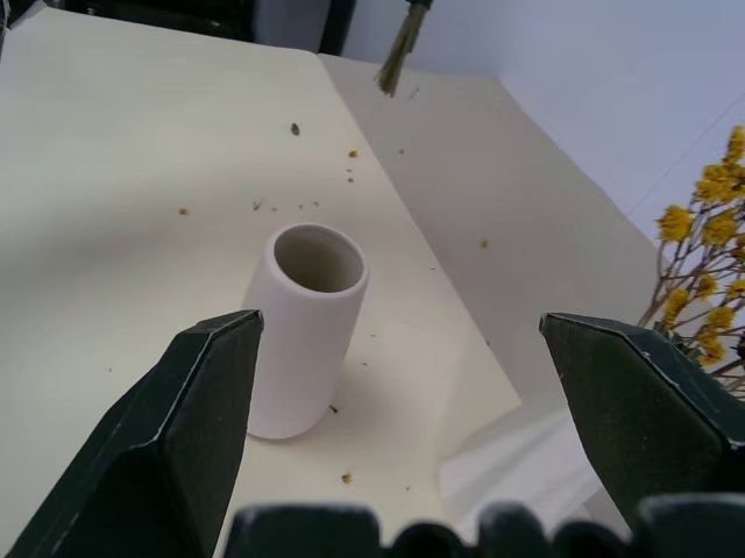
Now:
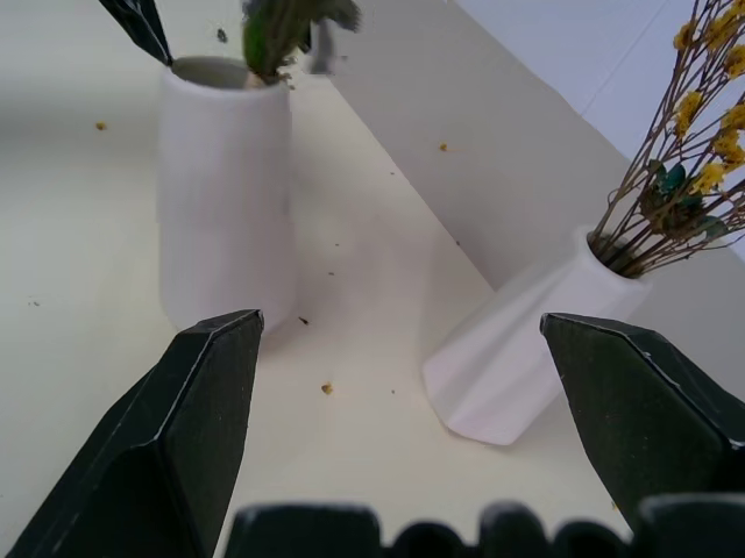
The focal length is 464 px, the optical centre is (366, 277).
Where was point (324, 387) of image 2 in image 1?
[344, 477]
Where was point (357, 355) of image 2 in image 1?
[379, 448]
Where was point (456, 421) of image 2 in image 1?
[464, 529]
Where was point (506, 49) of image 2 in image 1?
[559, 145]
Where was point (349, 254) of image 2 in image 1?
[384, 347]
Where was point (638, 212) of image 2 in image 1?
hidden
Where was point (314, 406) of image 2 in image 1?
[333, 495]
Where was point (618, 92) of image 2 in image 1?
[666, 199]
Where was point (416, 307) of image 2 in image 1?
[440, 405]
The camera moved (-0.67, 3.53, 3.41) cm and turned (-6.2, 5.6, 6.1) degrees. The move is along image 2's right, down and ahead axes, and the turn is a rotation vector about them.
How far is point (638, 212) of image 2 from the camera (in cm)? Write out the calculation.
Same point in image 1: hidden, so can't triangulate
Estimated depth ≈ 20.2 cm
